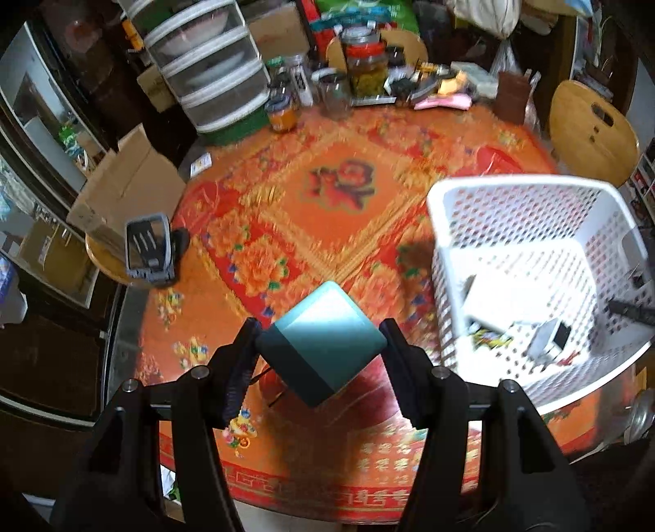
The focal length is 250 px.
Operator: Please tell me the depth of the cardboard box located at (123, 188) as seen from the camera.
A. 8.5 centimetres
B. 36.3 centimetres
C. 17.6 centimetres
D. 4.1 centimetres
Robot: B
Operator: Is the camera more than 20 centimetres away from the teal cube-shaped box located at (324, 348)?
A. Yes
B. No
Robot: B
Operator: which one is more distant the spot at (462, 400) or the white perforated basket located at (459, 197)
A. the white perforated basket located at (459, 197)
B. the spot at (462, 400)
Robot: A
